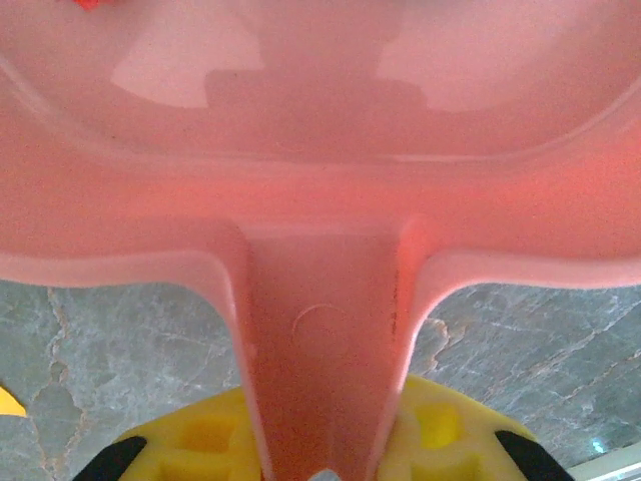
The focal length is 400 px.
Depth reading at the spot at column 144, row 72? Use a full sentence.
Answer:
The distance between the lens and the spot at column 144, row 72 is 70mm.
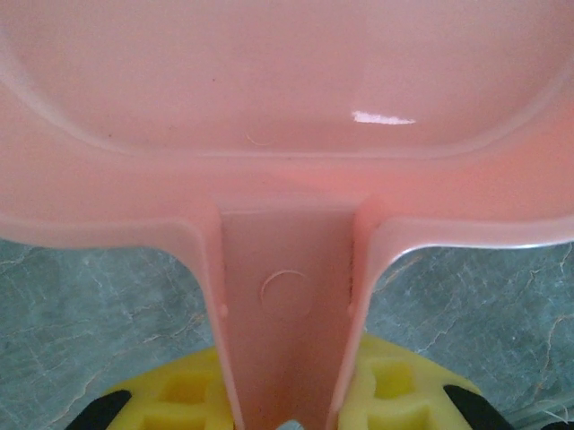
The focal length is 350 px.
Depth reading at the spot at column 421, row 382? Use a full sentence.
Answer:
The distance between the lens and the spot at column 421, row 382 is 63mm.
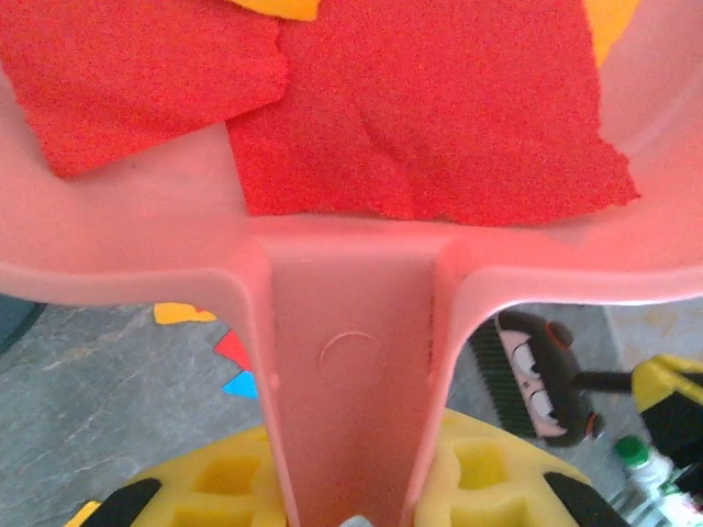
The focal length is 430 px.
Depth reading at the spot at column 527, row 17? Use a full sentence.
Answer:
The distance between the lens and the spot at column 527, row 17 is 65mm.
